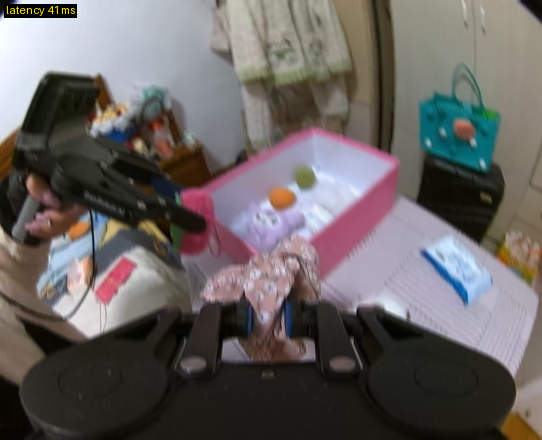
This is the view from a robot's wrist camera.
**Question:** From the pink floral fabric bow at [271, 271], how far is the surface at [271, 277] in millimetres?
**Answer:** Approx. 4 millimeters.

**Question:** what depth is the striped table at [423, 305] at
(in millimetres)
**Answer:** Approx. 307 millimeters.

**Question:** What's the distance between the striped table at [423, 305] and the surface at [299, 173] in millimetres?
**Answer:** Approx. 349 millimeters.

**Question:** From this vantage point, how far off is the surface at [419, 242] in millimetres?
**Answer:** Approx. 382 millimeters.

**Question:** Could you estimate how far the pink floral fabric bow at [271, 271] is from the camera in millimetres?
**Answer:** Approx. 126 millimeters.

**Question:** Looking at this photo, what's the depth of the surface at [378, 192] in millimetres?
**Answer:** Approx. 359 millimeters.

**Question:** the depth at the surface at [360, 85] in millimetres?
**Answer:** Approx. 1072 millimeters.

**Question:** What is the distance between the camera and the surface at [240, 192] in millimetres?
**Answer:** Approx. 453 millimeters.

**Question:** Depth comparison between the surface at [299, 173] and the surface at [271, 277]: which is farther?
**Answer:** The surface at [299, 173].

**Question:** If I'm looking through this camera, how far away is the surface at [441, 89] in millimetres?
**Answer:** Approx. 697 millimeters.

